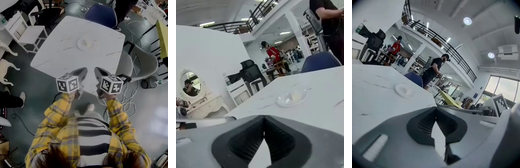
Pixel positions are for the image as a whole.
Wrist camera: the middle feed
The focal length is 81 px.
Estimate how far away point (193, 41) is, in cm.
153.4
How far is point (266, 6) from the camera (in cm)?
311.2
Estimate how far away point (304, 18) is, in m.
3.63
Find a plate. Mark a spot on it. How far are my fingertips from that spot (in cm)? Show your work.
Where the fingertips would meet: at (259, 112), depth ≈ 10.7 cm
Plate: at (291, 96), depth ≈ 39.2 cm
Ahead = object depth − fingertip depth = 39.2 − 10.7 = 28.5 cm
Right of the fingertips ≈ 14.0 cm
Down from the fingertips ≈ 6.1 cm
Straight-line distance = √(ahead² + right² + down²) = √(28.5² + 14.0² + 6.1²) = 32.3 cm
